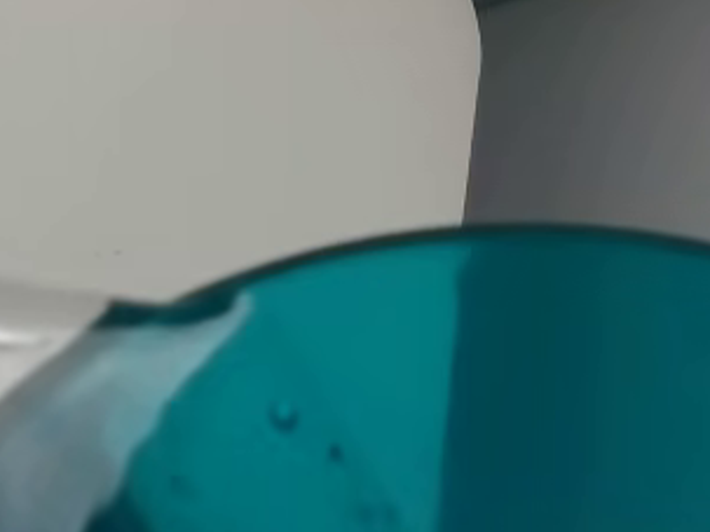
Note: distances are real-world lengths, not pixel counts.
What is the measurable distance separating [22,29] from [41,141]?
0.023 metres

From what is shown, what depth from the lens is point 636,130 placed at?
62.5 cm

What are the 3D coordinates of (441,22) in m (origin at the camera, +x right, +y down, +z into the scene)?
(0.034, -0.096, 0.561)

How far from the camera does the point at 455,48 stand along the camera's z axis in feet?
1.868

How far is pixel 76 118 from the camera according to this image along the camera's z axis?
312 millimetres

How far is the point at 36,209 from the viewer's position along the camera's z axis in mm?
293

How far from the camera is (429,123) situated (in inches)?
20.46

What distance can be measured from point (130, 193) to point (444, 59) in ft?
0.817

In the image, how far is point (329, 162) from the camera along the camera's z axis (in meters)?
0.428

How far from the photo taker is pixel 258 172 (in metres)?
0.384

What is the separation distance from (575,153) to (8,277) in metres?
0.398

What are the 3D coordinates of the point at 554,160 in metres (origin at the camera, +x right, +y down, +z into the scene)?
(0.090, -0.048, 0.642)

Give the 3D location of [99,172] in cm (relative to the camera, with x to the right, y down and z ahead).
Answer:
(-5.5, -2.0, 31.6)

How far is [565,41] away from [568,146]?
63 mm

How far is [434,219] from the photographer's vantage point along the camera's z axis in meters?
0.503

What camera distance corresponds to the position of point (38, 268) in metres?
0.289
